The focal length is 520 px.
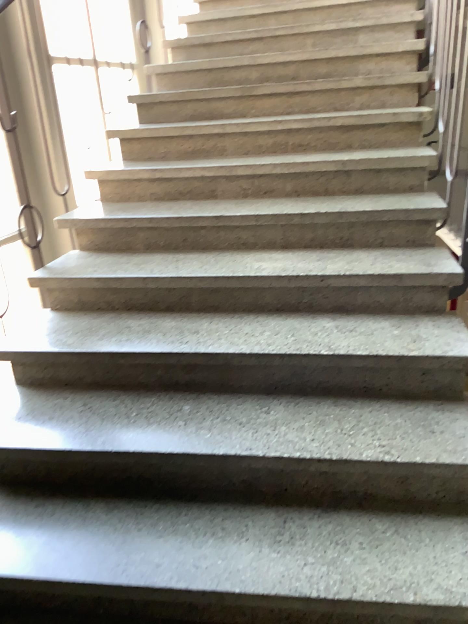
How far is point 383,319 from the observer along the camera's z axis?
1.62 m

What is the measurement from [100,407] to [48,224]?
44.5 inches

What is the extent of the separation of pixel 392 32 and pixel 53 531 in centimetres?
290

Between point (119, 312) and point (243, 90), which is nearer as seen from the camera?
point (119, 312)

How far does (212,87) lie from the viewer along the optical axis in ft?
9.02

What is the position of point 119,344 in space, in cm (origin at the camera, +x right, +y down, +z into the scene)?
(-37, 13, 168)

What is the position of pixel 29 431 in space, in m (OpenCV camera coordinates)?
(-0.60, 0.37, 1.53)

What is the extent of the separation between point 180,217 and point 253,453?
3.52 ft

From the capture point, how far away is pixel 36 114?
2406 millimetres

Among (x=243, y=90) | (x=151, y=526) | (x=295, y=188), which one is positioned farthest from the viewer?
(x=243, y=90)

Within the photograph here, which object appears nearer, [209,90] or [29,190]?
[29,190]

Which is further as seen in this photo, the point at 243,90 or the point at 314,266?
the point at 243,90

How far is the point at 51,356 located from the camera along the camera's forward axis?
1672mm

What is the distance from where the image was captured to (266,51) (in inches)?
117

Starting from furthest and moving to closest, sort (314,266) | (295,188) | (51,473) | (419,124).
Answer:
(419,124) → (295,188) → (314,266) → (51,473)

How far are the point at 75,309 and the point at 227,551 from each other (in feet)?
3.40

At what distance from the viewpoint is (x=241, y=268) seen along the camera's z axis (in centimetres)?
183

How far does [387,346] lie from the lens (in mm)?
1536

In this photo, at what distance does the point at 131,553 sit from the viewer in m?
1.23

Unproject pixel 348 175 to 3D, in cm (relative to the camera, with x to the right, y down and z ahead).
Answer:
(48, -53, 213)

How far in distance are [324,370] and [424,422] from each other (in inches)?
13.2

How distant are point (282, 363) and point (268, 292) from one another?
0.95 ft

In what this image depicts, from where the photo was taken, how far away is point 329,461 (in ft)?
4.60
